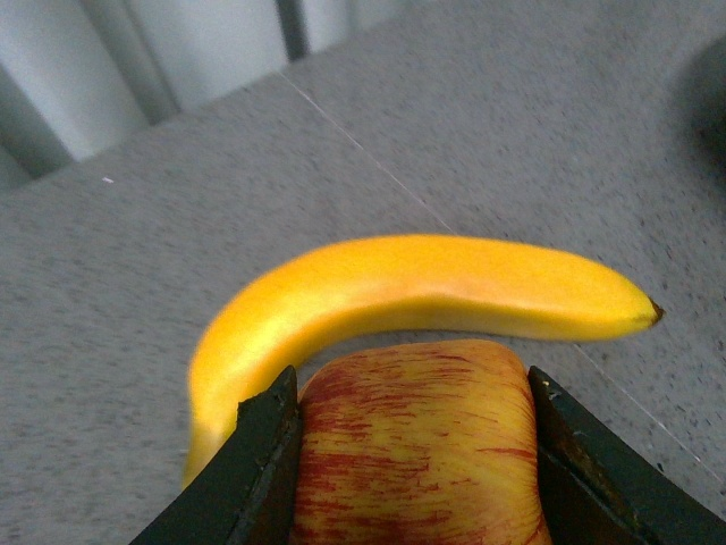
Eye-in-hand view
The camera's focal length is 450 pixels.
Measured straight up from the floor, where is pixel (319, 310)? Its height is 0.032 m.
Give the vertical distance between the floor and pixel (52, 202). It's 0.000 m up.
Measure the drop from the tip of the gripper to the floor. I'd estimate 0.085 m.
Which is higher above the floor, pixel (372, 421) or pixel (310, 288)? It's pixel (372, 421).
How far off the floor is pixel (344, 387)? It's 0.096 m up.
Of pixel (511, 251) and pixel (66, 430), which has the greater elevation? It's pixel (511, 251).
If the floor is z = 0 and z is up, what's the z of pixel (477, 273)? Its height is 0.035 m.
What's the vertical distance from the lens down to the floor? It's 0.183 m up.
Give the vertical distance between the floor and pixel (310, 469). Its height is 0.096 m.
